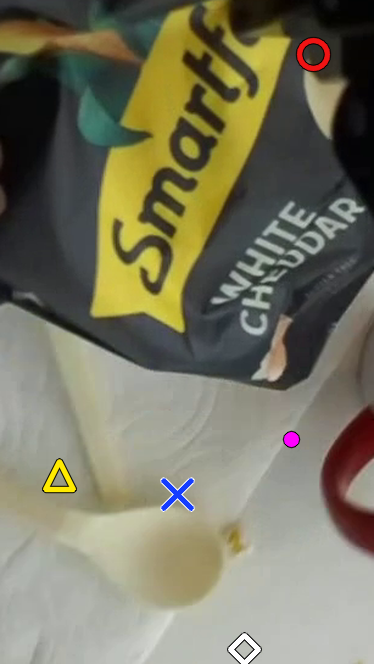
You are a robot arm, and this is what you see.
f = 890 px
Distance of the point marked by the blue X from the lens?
~34.8 cm
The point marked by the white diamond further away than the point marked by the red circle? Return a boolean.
true
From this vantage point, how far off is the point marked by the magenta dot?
~36.0 cm
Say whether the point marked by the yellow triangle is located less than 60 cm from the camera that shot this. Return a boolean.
true
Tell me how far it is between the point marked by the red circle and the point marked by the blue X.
~22.9 cm
